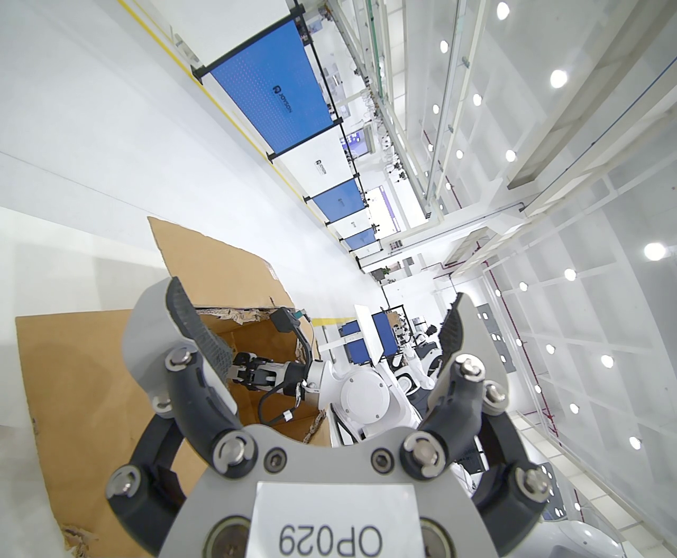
(1) Give me the range from the camera to point [316, 317]. Give it in meters.
Solution: 3.17 m
(2) Looking at this photo, what's the depth of point [249, 28] (meters)?
Solution: 2.14 m
(3) Range to point [404, 193] (meters)?
Solution: 6.90 m
(4) Where along the depth axis is point [375, 194], counting from the camera (meters)?
Solution: 6.87 m
(5) camera to point [259, 70] distance pls
Give it in meters.
Solution: 2.53 m
